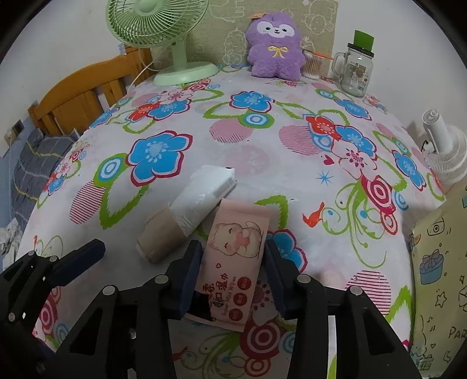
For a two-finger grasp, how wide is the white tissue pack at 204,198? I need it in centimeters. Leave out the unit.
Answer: 2.6
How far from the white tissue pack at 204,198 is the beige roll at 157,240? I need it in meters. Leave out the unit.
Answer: 0.045
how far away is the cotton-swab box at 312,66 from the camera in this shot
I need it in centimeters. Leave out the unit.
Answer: 33.2
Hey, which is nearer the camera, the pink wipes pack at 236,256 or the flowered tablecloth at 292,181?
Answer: pink wipes pack
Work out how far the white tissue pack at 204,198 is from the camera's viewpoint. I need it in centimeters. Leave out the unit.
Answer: 13.2
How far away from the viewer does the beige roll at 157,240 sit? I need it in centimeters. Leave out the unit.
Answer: 11.4
